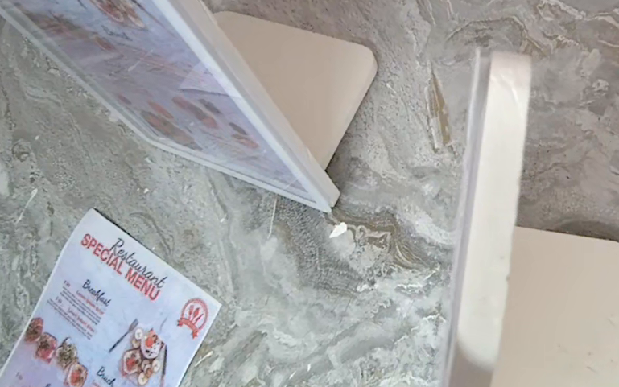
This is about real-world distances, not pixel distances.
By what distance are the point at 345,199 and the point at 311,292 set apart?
2.30 inches

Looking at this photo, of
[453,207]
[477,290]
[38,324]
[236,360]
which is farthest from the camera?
[38,324]

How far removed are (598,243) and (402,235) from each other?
119mm

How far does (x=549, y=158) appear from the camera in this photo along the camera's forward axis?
0.962 feet

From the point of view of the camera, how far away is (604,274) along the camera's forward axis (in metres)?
0.263

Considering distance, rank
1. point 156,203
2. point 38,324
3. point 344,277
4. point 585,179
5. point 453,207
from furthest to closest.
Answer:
point 38,324, point 156,203, point 344,277, point 453,207, point 585,179

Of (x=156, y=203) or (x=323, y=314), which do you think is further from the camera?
(x=156, y=203)

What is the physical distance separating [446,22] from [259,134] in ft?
0.484

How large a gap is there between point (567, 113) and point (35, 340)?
40.7 cm

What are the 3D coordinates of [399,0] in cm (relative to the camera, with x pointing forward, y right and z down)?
(37.0, 6.2, -12.5)

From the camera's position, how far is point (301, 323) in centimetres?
35.7

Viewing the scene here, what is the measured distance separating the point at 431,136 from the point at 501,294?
0.266 metres

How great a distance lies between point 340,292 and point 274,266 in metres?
0.052

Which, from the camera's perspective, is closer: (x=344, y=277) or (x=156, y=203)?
(x=344, y=277)

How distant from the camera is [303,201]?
1.194 ft

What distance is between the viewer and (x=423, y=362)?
1.019 feet

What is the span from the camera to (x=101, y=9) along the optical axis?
26.1 cm

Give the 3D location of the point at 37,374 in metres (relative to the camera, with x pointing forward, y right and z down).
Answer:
(0.460, -0.183, 0.120)

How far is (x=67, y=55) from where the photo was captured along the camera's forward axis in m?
0.352

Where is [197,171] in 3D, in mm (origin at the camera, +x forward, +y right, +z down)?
(428, -74, -15)

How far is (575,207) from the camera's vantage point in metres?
0.280

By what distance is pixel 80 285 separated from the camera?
455 mm
